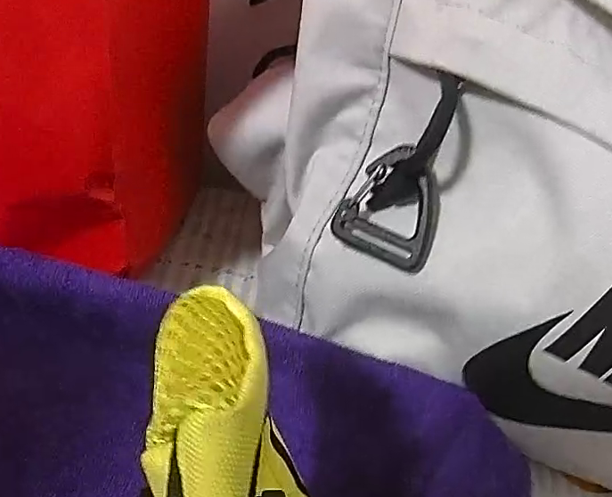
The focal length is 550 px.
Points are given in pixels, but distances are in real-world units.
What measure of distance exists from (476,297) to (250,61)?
160mm

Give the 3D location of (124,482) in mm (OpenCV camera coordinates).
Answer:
(-61, 79, 166)

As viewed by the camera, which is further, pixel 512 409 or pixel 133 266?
pixel 133 266

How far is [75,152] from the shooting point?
0.173m

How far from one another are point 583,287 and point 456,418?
0.062m

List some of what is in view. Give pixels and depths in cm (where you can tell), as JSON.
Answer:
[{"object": "yellow mesh pouch", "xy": [213, 421]}, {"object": "grey Nike bag", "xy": [605, 261], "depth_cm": 15.5}]

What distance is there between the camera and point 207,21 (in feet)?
0.812

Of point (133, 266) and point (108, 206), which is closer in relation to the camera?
point (108, 206)

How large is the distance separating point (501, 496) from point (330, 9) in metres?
0.174

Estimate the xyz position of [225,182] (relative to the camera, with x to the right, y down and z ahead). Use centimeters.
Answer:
(-4.3, -3.7, 30.1)

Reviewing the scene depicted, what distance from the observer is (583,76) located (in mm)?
151

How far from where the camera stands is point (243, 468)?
8.9 centimetres

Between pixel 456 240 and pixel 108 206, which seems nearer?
pixel 456 240

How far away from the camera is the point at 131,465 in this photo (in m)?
0.172

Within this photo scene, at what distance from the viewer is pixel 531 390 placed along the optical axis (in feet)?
0.571

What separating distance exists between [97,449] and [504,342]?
0.145 meters

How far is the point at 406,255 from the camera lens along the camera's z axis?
17.5 centimetres

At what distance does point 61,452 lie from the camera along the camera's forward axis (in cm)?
17.0
